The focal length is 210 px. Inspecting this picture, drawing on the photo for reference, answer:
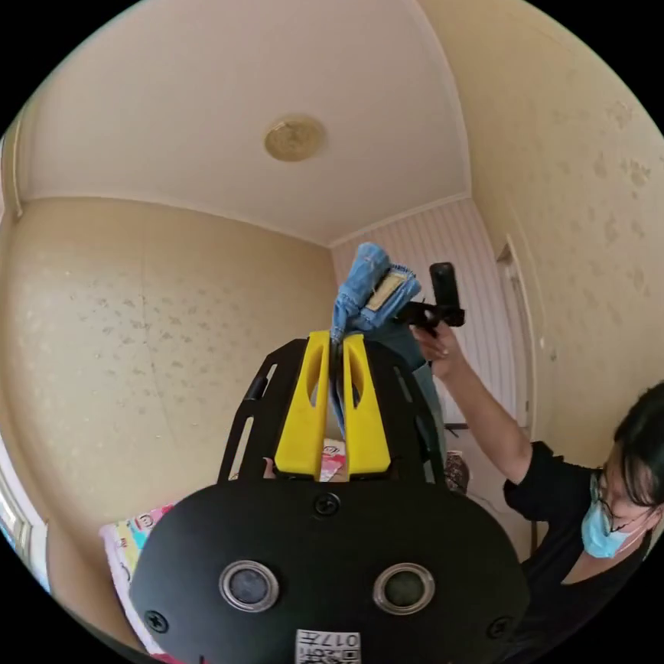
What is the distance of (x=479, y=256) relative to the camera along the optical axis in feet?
7.073

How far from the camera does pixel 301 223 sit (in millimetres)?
2457

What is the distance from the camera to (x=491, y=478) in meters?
1.566

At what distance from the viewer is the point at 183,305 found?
1.546m

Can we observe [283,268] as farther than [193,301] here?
Yes

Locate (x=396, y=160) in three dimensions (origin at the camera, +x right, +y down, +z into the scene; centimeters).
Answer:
(58.6, -160.3, 157.0)

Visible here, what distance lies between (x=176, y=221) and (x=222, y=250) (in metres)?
0.549

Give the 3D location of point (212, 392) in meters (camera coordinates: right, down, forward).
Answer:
(-1.008, 0.497, 1.606)

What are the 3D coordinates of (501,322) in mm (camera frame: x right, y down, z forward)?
(2024, -125, 2086)

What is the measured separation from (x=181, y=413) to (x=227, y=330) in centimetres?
81.5

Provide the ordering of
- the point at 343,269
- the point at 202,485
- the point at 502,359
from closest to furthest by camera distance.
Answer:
the point at 202,485, the point at 502,359, the point at 343,269

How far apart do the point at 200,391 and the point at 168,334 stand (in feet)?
1.711

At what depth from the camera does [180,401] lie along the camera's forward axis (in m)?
1.390

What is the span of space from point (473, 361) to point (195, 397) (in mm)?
2958

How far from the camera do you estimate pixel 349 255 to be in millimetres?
3136

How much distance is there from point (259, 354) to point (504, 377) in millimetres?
2858

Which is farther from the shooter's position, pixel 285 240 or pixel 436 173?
pixel 285 240

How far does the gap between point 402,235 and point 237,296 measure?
7.415 ft

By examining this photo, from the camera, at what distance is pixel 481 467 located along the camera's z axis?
178.0 centimetres

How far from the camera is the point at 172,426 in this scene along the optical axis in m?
1.282

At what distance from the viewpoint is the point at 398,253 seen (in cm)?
276.7

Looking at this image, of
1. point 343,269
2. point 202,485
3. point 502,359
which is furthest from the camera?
point 343,269
